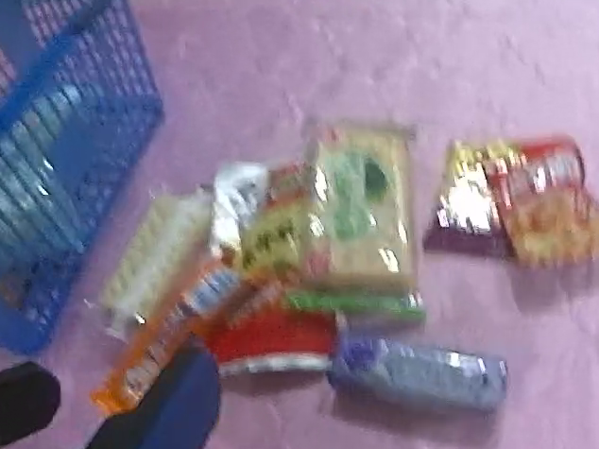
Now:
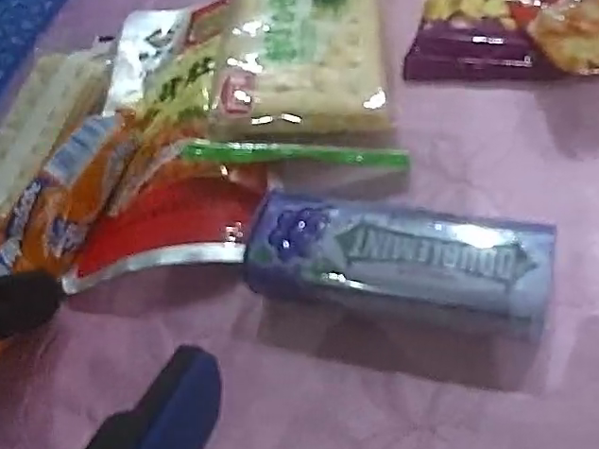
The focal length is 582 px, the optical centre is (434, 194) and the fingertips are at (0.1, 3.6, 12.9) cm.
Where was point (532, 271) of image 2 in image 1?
[491, 386]
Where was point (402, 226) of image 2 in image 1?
[419, 355]
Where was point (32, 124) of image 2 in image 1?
[158, 251]
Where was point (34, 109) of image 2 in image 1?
[158, 240]
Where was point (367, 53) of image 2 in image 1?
[400, 232]
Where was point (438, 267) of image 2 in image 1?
[440, 380]
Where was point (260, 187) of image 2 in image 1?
[332, 321]
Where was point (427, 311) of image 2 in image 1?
[433, 403]
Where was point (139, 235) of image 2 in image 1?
[252, 345]
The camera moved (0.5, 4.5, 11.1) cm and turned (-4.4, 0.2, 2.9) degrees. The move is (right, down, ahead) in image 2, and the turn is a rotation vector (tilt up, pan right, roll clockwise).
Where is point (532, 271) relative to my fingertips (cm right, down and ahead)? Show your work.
Same point in image 1: (491, 386)
Lens distortion: too large to triangulate
Depth by eye ~ 13.4 cm
Right of the camera = (x - centre x) * depth / focal length = (532 - 434) * 13.4 / 582 = 2.3 cm
Down from the camera = (y - centre y) * depth / focal length = (271 - 194) * 13.4 / 582 = 1.8 cm
From the fingertips = (right, down, depth) - fingertips = (2.3, 1.8, 13.4) - (0.1, 3.6, 12.9) = (2.2, -1.8, 0.5) cm
Between the fingers? maybe
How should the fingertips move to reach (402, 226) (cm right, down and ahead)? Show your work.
Same point in image 1: (419, 355)
Lens distortion: too large to triangulate
Depth by eye ~ 14.3 cm
Right of the camera = (x - centre x) * depth / focal length = (402 - 434) * 14.3 / 582 = -0.8 cm
Down from the camera = (y - centre y) * depth / focal length = (226 - 194) * 14.3 / 582 = 0.8 cm
From the fingertips = (right, down, depth) - fingertips = (-0.8, 0.8, 14.3) - (0.1, 3.6, 12.9) = (-0.9, -2.8, 1.4) cm
Between the fingers? no
